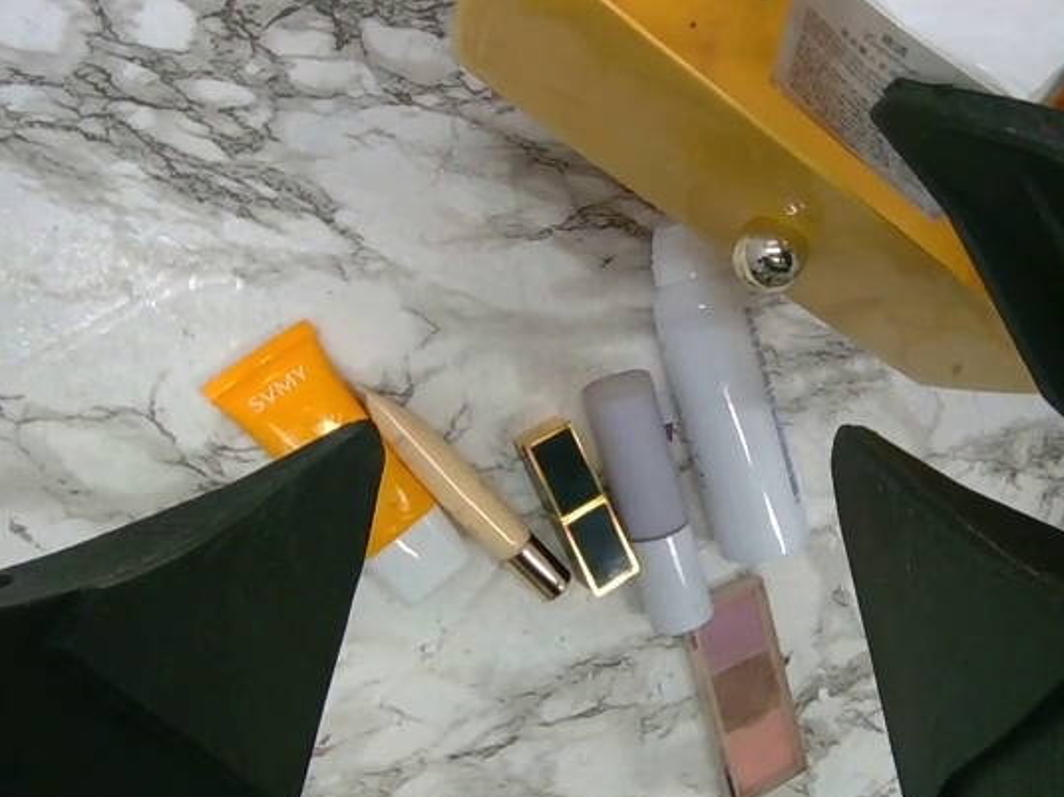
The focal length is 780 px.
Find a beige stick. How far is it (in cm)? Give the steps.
Location: (446, 493)
Edge pixels: (362, 394), (562, 594)
Size in pixels = √((562 - 362)² + (594 - 394)²) = 283 px
Physical size ≈ 12.0 cm
Depth = focal length · physical size / size in pixels = 780 · 12.0 / 283 = 33.1 cm
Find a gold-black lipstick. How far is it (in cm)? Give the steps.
Location: (575, 503)
Edge pixels: (541, 430), (617, 587)
Size in pixels = √((617 - 541)² + (587 - 430)²) = 174 px
Physical size ≈ 7.7 cm
Depth = focal length · physical size / size in pixels = 780 · 7.7 / 174 = 34.5 cm
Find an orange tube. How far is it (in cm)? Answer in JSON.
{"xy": [297, 424], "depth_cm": 29.6}
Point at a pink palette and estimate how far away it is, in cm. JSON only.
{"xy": [750, 688], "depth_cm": 38.3}
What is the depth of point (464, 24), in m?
0.216
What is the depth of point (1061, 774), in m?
0.072
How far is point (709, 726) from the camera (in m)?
0.381
